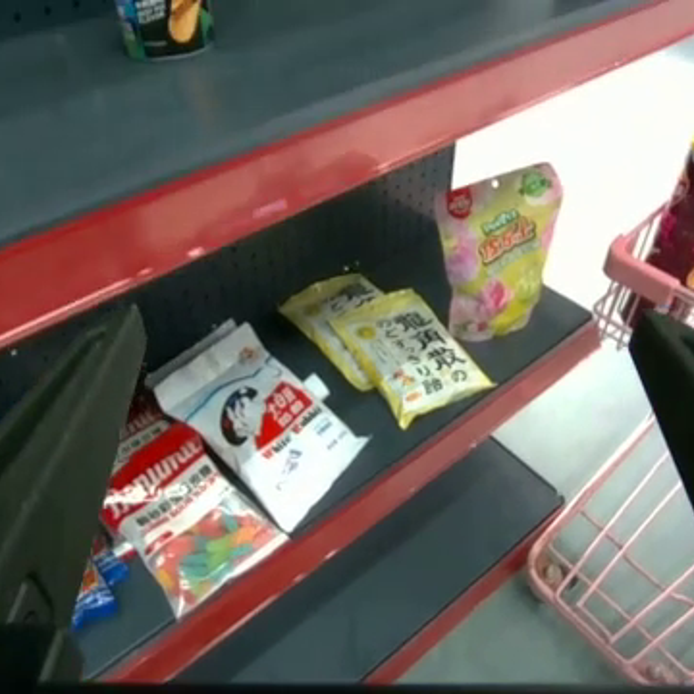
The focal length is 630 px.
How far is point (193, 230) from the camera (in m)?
0.31
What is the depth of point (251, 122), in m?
0.33
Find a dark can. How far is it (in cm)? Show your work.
Position in the image: (155, 45)
Endpoints: (122, 29), (213, 29)
Size in pixels = 213 - 122 = 91 px
Physical size ≈ 5.9 cm
Distance from the camera = focal length * physical size / size in pixels = 630 * 5.9 / 91 = 40.8 cm
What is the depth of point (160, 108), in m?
0.36
